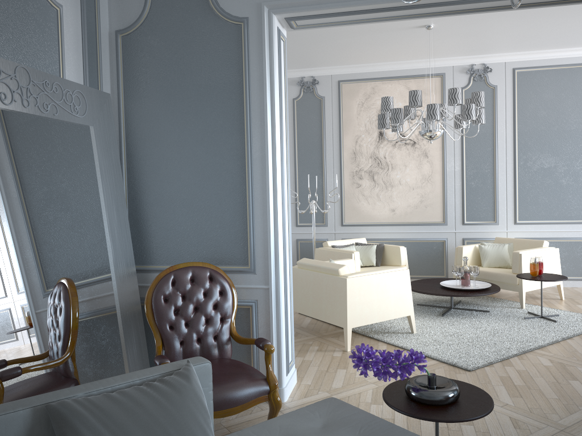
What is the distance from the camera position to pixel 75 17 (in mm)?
2681

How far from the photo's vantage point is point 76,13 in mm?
2690

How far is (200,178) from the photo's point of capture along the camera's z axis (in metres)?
2.92

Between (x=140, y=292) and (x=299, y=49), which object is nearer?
(x=140, y=292)

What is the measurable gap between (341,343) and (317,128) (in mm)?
3248

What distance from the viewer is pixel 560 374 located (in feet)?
10.4

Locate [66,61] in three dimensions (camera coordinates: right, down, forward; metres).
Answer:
(-1.16, -0.77, 2.60)

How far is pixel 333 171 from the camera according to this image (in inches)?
252

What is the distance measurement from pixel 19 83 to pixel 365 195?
184 inches

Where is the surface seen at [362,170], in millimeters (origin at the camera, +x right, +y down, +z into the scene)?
(896, -486, 6329)

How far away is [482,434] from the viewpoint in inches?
96.3

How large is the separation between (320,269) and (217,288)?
4.81 ft

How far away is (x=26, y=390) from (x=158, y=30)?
201cm

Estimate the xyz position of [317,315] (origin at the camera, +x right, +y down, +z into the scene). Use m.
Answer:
(0.22, 0.86, 4.06)

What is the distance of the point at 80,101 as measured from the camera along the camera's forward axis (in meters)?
2.61

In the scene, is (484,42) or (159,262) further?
(484,42)

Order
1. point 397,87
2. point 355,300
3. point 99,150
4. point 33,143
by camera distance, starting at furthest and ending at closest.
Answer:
1. point 397,87
2. point 355,300
3. point 99,150
4. point 33,143

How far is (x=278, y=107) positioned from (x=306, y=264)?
5.64 ft

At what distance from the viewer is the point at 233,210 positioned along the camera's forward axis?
288 centimetres

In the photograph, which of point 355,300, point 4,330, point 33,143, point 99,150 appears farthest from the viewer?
point 355,300

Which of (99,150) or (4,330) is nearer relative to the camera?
(4,330)

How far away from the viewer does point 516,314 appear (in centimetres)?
465

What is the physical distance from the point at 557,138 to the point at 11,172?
18.8 ft
